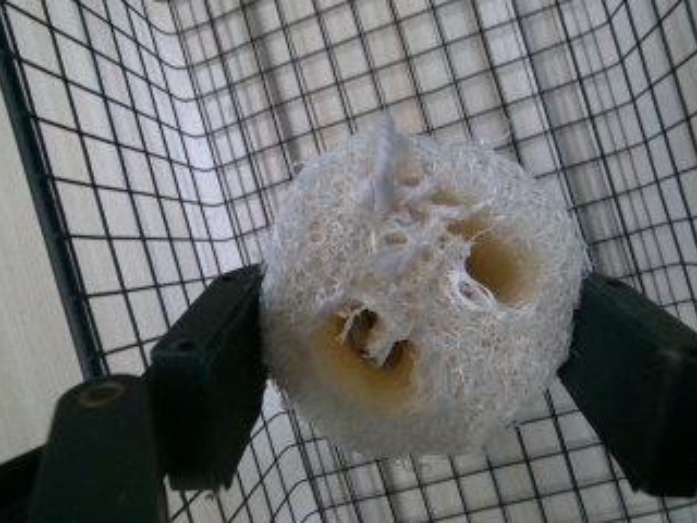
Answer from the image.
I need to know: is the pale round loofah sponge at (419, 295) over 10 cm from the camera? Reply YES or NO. NO
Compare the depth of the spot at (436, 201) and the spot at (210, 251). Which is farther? spot at (210, 251)
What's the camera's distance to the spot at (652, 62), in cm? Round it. 15
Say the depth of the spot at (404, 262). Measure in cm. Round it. 7
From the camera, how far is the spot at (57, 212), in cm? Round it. 10
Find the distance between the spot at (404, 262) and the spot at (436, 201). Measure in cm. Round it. 1
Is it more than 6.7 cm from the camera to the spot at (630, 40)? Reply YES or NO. YES
